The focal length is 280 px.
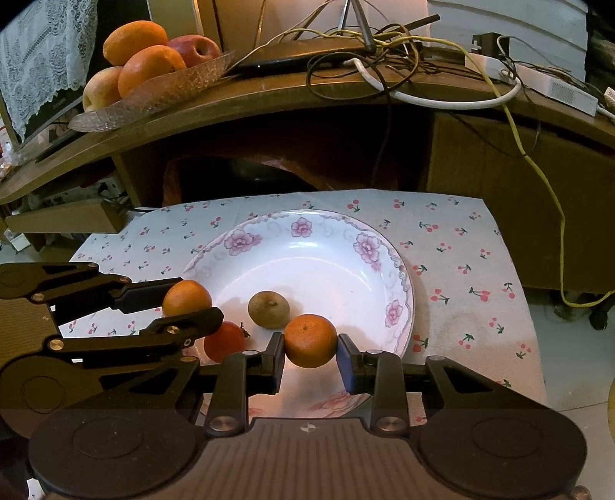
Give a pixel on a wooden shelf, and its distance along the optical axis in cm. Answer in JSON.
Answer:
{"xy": [269, 96], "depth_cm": 23.3}

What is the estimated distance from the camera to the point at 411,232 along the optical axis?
25.4 centimetres

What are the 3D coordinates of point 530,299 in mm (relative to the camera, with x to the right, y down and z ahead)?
(470, 62, 469)

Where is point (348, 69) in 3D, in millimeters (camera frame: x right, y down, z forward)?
(44, -225, 259)

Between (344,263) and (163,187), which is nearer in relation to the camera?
(344,263)

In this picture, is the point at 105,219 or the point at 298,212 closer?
the point at 298,212

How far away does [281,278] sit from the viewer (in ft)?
0.767

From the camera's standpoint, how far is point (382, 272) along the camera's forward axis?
0.202m

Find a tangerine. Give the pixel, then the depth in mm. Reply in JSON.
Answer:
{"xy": [310, 340], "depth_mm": 138}

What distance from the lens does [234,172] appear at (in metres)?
0.416

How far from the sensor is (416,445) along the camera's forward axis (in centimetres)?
4.6

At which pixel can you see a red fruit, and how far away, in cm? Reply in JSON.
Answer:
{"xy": [225, 342], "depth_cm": 17.7}

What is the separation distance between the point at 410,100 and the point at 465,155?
0.295 feet

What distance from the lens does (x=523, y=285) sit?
1.153 ft

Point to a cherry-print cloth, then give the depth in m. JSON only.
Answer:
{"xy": [461, 250], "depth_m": 0.230}

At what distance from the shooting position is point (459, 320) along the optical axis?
18.8cm

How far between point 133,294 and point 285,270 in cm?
12.5

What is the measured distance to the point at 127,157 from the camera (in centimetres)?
32.0

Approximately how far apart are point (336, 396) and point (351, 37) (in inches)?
18.98

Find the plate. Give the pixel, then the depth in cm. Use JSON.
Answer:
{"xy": [327, 265], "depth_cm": 23.2}

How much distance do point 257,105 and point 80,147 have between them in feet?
1.008

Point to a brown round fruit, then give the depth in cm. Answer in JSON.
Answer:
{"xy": [269, 310], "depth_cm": 19.2}

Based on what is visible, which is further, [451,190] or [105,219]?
[105,219]
